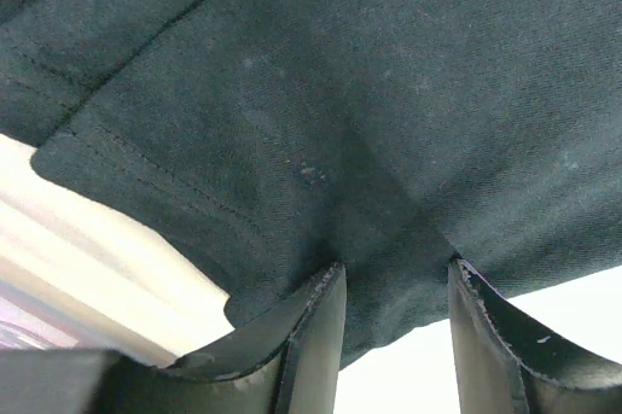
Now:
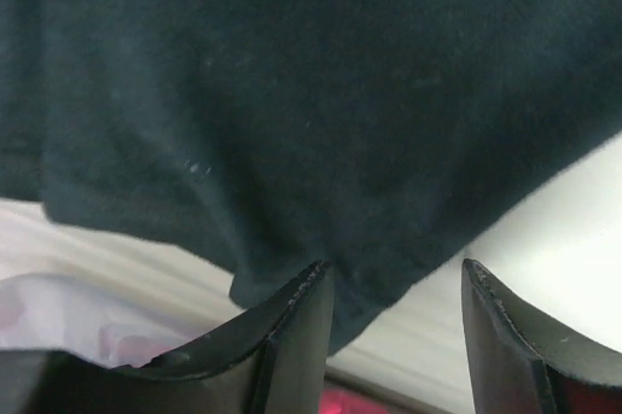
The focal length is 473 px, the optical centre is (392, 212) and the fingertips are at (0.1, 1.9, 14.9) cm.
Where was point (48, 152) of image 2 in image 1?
[109, 92]
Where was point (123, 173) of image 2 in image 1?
[192, 145]
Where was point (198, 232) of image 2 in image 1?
[225, 232]
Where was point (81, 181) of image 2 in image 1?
[132, 140]
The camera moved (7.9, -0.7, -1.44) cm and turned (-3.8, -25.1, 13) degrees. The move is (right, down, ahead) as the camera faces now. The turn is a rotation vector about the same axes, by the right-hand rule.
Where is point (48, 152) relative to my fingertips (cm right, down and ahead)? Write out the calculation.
In image 1: (109, 92)
Lens distortion: small
Without the rotation = (109, 92) rotated by (3.8, 25.1, -13) degrees = (321, 115)
Shift in x = 321 - 48 = 273 px
Pixels from centre = 321 - 392 = -71 px
Depth = (focal length * move right - pixels from centre * move ahead) / shift = (473 * 7.9 - (-71) * (-1.44)) / 273 = (3736.7 - 102.24) / 273 = 3634.46 / 273 = 13.3 cm
Right of the camera = (x - centre x) * depth / focal length = (48 - 392) * 13.3 / 473 = -9.7 cm
Down from the camera = (y - centre y) * depth / focal length = (152 - 212) * 13.3 / 473 = -1.7 cm
From the fingertips = (right, down, depth) - fingertips = (-9.7, -1.7, 13.3) - (0.1, 1.9, 14.9) = (-9.8, -3.6, -1.6) cm
Between the fingers? no
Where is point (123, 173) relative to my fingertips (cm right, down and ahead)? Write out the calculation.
In image 1: (192, 145)
Lens distortion: small
Without the rotation = (192, 145) rotated by (3.8, 25.1, -13) degrees = (395, 140)
Shift in x = 395 - 123 = 272 px
Pixels from centre = 395 - 392 = 3 px
Depth = (focal length * move right - pixels from centre * move ahead) / shift = (473 * 7.9 - 3 * (-1.44)) / 272 = (3736.7 - (-4.32)) / 272 = 3741.02 / 272 = 13.8 cm
Right of the camera = (x - centre x) * depth / focal length = (123 - 392) * 13.8 / 473 = -7.8 cm
Down from the camera = (y - centre y) * depth / focal length = (173 - 212) * 13.8 / 473 = -1.1 cm
From the fingertips = (right, down, depth) - fingertips = (-7.8, -1.1, 13.8) - (0.1, 1.9, 14.9) = (-7.9, -3.0, -1.1) cm
Between the fingers? no
